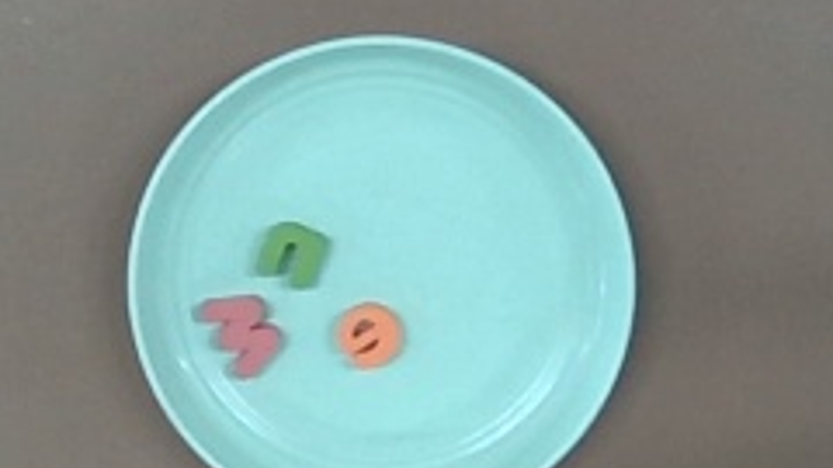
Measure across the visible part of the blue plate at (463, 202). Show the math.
True span ≈ 19.8 cm
Edges: (130, 284), (633, 284)
Span in pixels = 633 - 130 = 503 px
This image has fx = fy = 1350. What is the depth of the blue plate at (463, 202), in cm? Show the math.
Distance from the camera = focal length × true span / span in pixels = 1350 × 19.8 / 503 = 53.1 cm
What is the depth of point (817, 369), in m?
0.56
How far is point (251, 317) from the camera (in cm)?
54.8
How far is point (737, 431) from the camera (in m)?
0.56
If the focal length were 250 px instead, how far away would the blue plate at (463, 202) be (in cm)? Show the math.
Distance from the camera = focal length × true span / span in pixels = 250 × 19.8 / 503 = 9.8 cm
